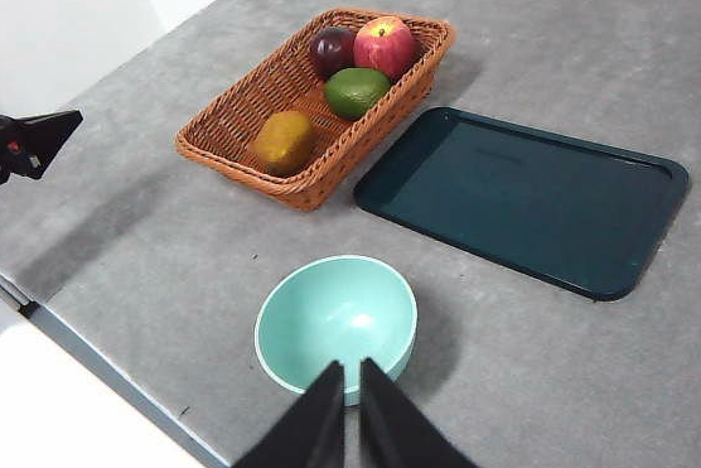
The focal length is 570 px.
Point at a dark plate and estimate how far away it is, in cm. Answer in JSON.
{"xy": [573, 212], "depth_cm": 49.0}
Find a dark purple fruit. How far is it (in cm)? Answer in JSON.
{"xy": [332, 44], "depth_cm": 64.7}
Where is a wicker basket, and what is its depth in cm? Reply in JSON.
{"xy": [284, 82], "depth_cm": 67.8}
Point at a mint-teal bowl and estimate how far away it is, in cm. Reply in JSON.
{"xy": [346, 309], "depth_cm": 45.5}
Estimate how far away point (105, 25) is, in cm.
144.9
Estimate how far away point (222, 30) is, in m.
0.892
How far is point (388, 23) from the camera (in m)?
0.626
